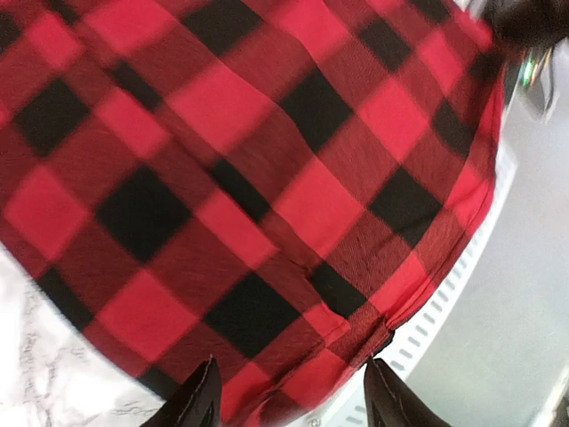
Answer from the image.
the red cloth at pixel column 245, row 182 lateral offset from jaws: 2.3 cm left.
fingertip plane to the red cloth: 8.0 cm.
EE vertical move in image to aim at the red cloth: Up.
